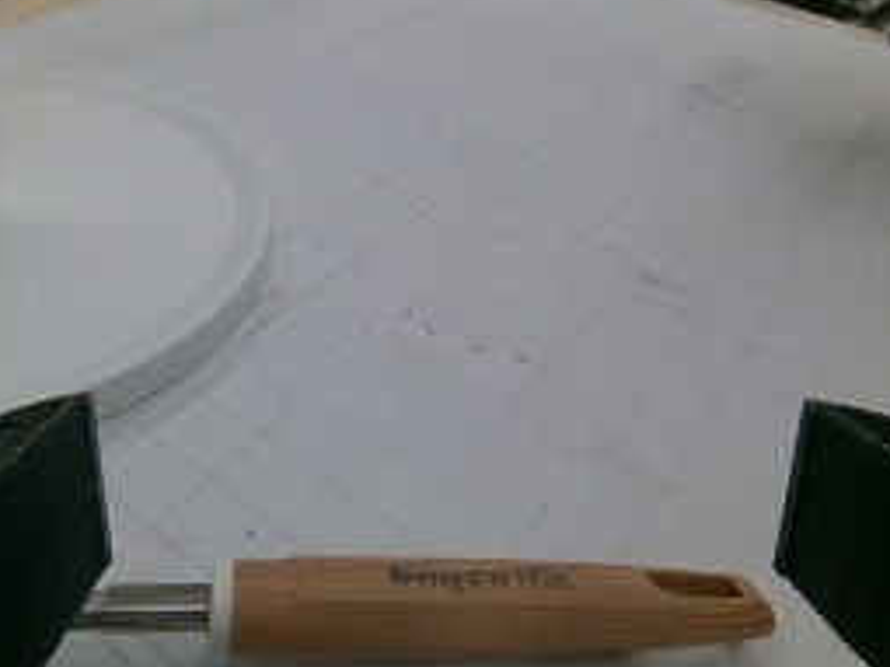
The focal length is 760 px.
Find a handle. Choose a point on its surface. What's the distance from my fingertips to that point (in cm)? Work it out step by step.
Where the fingertips would meet: at (431, 441), depth ≈ 11.4 cm
Handle: at (490, 605), depth ≈ 15.3 cm
Forward = object depth - fingertip depth = 15.3 - 11.4 = 3.9 cm
Right of the fingertips ≈ 1.5 cm
Down from the fingertips ≈ 3.6 cm
Straight-line distance = sqrt(forward^2 + right^2 + down^2) = sqrt(3.9^2 + 1.5^2 + 3.6^2) = 5.5 cm
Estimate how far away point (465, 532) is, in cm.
19.1
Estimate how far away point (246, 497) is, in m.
0.191
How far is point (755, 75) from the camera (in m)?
0.446
